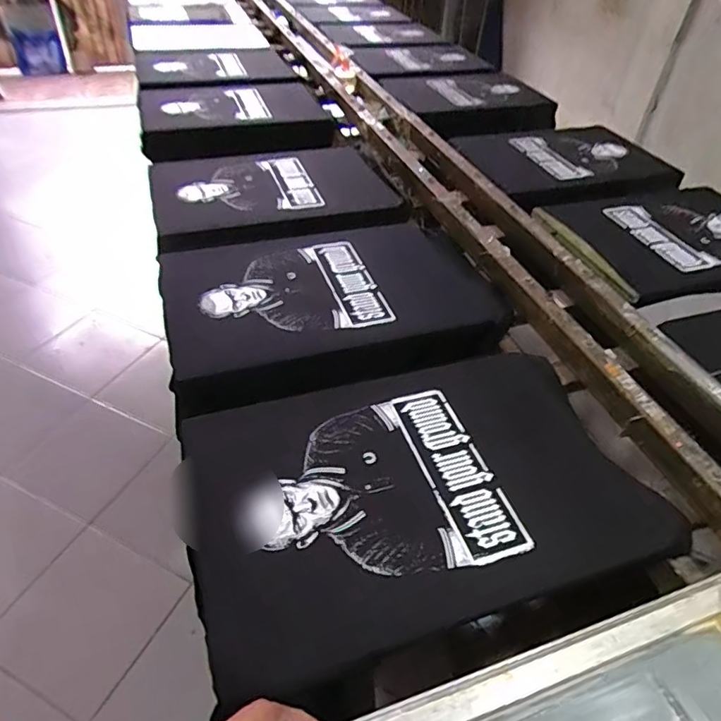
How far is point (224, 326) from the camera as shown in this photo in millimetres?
1003

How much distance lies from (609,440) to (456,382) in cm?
26.6

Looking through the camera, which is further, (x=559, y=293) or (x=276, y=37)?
(x=276, y=37)

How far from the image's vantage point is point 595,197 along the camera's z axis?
1.492m

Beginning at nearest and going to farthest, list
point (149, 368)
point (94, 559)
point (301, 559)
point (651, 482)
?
point (301, 559)
point (651, 482)
point (94, 559)
point (149, 368)

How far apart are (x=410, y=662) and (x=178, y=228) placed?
1099 mm

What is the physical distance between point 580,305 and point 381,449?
1.979 feet

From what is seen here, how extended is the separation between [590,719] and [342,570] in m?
0.302

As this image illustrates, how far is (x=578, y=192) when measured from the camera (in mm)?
1515

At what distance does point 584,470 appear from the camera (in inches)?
35.14

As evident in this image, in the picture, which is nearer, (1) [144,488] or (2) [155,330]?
(1) [144,488]

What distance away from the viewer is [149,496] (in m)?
1.711

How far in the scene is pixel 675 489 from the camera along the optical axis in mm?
787

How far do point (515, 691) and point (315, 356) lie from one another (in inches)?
22.91

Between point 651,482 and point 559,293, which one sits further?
point 559,293

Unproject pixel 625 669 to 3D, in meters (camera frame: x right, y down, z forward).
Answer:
(0.290, 0.338, 0.583)

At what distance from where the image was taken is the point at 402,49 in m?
2.461

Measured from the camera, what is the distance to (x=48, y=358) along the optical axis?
7.063ft

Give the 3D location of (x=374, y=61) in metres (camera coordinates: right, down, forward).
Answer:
(0.062, -1.349, 2.409)

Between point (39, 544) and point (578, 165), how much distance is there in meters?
2.007

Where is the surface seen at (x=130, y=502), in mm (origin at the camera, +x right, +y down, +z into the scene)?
(-733, 454, 1704)

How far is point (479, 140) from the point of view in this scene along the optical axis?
1.739 m

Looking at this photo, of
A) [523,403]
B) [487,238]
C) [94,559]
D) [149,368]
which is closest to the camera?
[523,403]
